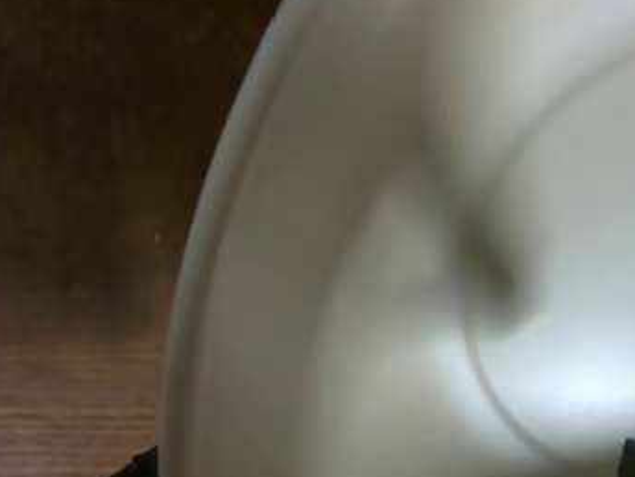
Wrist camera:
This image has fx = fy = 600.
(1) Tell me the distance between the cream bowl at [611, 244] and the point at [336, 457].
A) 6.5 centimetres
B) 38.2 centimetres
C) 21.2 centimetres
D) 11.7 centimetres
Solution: A) 6.5 centimetres
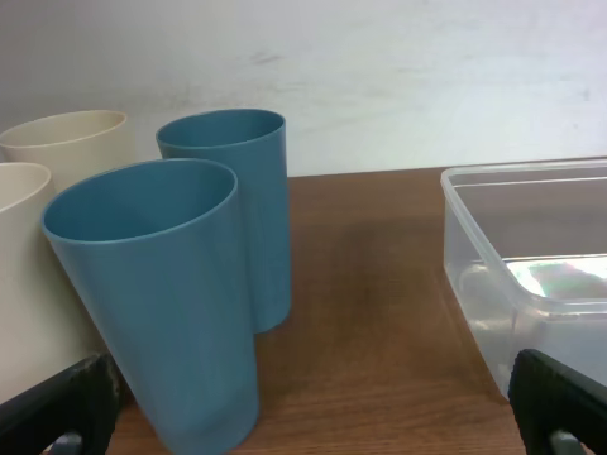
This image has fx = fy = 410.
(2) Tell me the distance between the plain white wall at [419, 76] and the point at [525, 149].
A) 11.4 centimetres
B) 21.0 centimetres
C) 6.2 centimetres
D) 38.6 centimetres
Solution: B) 21.0 centimetres
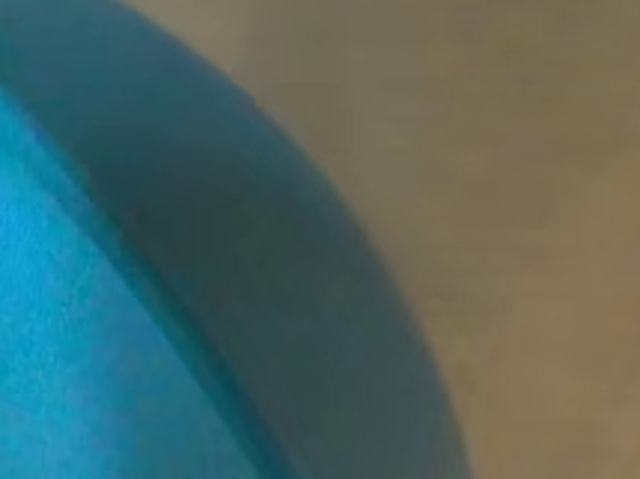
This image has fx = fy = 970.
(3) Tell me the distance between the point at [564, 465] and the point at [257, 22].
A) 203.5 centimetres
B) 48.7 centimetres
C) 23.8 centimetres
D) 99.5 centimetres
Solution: C) 23.8 centimetres
